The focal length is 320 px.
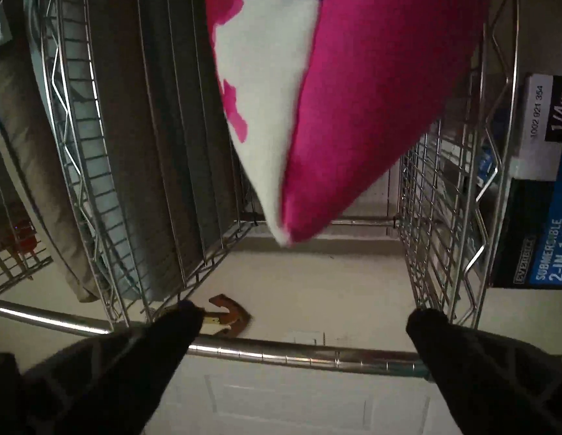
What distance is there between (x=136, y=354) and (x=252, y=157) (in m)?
0.063

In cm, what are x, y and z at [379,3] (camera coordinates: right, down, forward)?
(2.6, -5.8, 8.0)

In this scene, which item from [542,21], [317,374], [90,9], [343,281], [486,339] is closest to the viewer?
[486,339]

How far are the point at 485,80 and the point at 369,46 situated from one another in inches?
6.32

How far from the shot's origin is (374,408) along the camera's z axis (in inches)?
38.66

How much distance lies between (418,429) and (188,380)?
86.0cm

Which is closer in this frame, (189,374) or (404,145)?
(404,145)

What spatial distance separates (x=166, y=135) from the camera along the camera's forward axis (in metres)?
0.454

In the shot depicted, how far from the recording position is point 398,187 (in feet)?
2.672

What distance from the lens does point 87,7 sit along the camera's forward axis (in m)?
0.296

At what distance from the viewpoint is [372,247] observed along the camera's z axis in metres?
0.790

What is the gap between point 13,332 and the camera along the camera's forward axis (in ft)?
4.413

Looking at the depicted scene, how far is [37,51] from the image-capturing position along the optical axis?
0.316 metres

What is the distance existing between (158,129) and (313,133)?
1.324 feet

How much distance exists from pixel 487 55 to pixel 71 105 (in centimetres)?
33.8

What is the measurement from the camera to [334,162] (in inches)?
3.36

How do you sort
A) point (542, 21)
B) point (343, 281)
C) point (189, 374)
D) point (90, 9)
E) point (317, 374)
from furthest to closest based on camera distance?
point (189, 374), point (317, 374), point (343, 281), point (542, 21), point (90, 9)

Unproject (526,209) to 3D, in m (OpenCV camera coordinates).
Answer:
(0.214, -0.009, 0.247)

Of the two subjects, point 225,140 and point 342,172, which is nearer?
point 342,172

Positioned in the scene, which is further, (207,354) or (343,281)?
(343,281)

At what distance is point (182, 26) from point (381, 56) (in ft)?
1.654

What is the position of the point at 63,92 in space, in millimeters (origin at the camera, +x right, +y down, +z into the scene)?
(-205, -118, 281)

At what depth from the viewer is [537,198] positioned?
0.793 feet
